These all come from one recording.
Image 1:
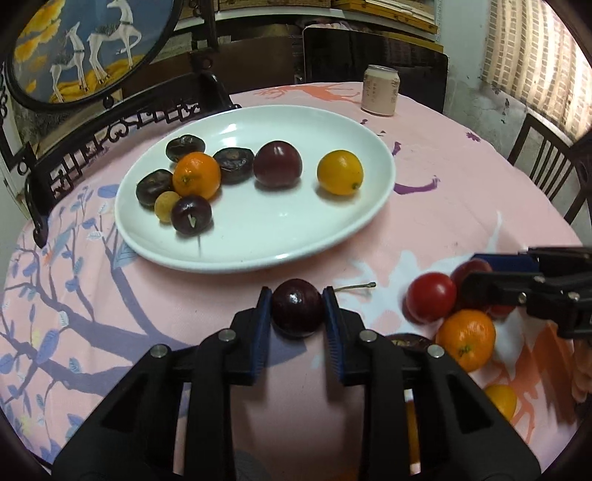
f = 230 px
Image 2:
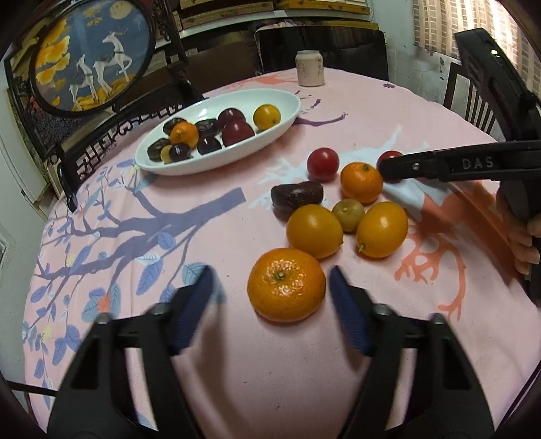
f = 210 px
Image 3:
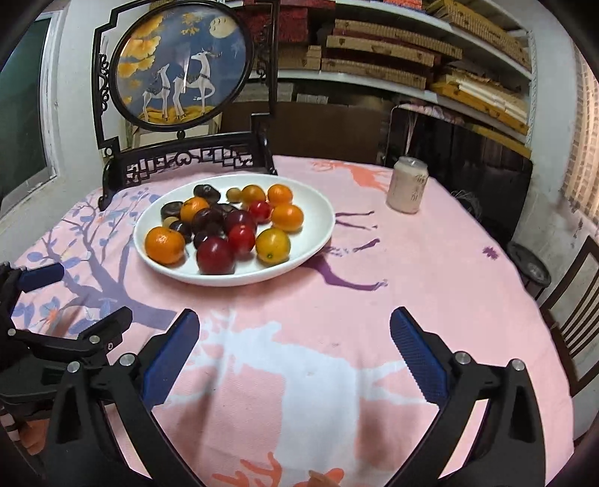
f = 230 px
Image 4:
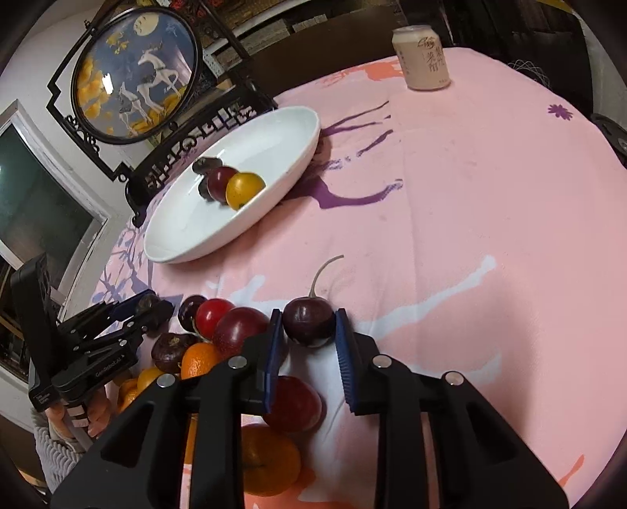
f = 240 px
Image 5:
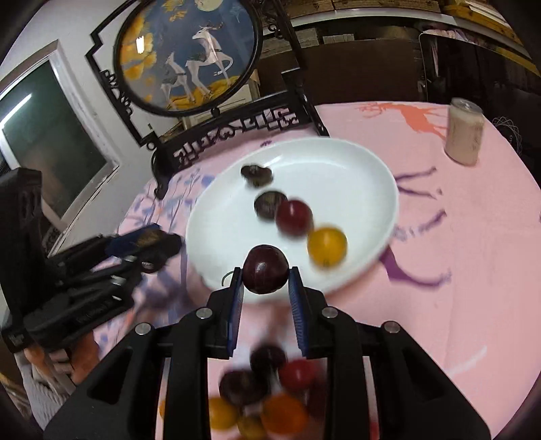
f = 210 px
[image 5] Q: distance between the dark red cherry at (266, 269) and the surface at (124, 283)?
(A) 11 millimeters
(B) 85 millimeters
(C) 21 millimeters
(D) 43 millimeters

B

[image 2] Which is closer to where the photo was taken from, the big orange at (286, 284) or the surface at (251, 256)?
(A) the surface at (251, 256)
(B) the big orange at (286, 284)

B

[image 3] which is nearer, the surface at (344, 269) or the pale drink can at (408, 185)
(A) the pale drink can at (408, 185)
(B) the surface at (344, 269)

B

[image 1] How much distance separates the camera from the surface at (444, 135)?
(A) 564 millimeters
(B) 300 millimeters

B

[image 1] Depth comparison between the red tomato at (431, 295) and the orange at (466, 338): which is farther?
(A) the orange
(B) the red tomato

B

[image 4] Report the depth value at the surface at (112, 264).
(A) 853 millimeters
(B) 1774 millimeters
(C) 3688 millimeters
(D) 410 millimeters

D

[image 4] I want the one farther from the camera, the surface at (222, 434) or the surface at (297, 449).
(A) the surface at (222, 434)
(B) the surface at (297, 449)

B

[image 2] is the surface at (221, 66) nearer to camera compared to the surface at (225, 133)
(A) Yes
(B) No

B

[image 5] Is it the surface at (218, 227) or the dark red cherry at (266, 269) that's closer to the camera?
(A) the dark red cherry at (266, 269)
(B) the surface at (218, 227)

A

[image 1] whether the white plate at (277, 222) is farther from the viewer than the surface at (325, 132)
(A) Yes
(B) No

B

